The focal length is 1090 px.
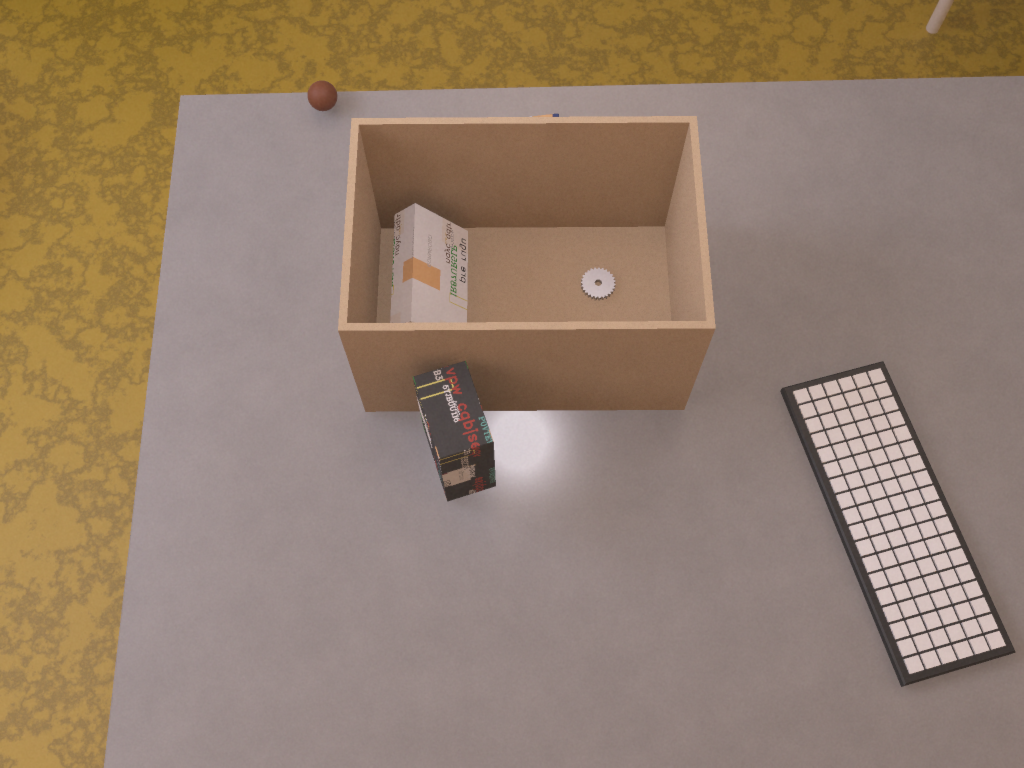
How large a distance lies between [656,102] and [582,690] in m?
0.782

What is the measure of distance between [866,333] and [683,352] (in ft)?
1.044

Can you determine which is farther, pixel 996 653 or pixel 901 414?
pixel 901 414

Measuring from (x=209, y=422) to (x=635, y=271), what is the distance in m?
0.552

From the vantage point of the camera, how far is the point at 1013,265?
1376mm

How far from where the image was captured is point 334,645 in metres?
1.191

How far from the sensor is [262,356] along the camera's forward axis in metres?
1.328

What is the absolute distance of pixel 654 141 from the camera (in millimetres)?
1228

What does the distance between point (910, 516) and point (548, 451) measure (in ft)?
1.363

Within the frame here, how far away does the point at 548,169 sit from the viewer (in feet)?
4.192

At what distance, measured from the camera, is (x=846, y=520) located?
122.9cm

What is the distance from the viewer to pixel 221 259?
138.2 centimetres

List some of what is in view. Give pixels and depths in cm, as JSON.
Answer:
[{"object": "gear", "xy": [595, 289], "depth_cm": 135.2}]

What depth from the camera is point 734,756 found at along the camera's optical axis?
1145mm

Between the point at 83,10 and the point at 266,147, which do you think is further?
the point at 83,10

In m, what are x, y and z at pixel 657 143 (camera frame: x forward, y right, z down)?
(1.232, 0.164, -0.272)

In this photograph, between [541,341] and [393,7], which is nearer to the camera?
[541,341]

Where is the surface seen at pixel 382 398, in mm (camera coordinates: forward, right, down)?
(1262, -150, 17)
